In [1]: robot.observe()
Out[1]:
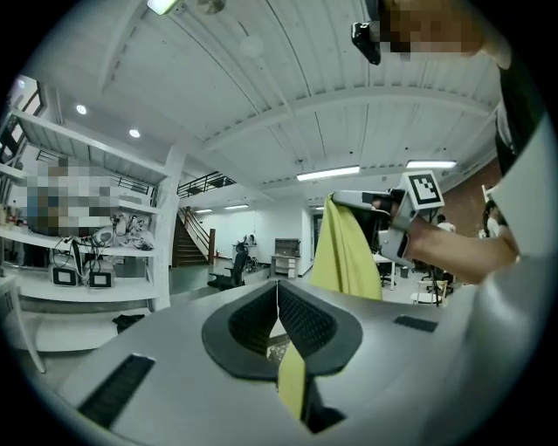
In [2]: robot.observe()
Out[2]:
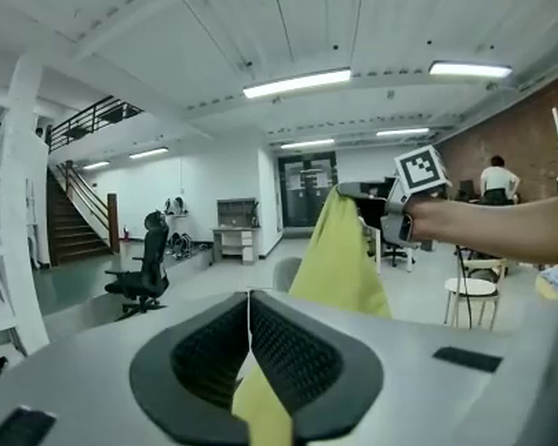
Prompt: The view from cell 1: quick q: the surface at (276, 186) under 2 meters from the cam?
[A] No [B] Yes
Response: A

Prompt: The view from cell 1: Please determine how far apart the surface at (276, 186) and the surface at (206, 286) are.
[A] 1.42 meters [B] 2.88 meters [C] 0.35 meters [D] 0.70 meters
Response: B

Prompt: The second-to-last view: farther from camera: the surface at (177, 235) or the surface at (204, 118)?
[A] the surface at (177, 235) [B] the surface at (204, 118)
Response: A

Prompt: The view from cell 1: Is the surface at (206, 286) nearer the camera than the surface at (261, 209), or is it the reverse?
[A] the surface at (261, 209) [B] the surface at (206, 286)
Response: B

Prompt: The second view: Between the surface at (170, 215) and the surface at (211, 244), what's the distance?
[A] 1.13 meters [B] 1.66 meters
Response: A

